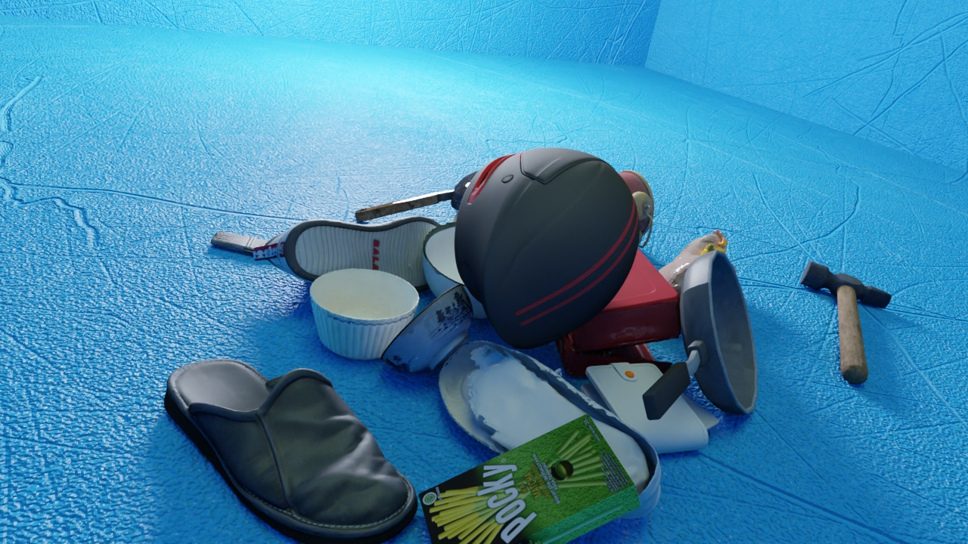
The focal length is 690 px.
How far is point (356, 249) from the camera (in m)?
0.83
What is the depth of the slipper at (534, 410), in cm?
62.5
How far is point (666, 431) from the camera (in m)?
0.69
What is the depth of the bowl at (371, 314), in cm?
75.0
